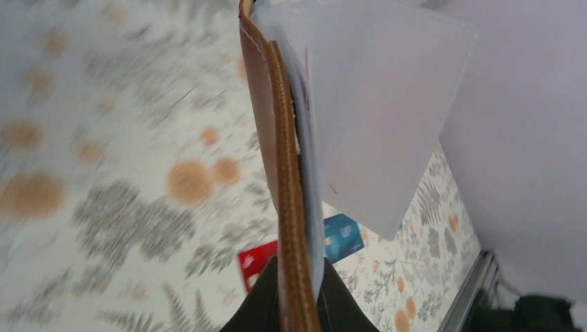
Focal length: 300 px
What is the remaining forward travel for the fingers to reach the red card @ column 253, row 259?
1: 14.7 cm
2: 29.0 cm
1: 14.7 cm
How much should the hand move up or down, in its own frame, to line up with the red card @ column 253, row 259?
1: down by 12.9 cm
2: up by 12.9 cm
1: down by 12.9 cm
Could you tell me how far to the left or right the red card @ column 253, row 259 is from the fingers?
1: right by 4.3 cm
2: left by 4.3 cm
2: left by 4.3 cm
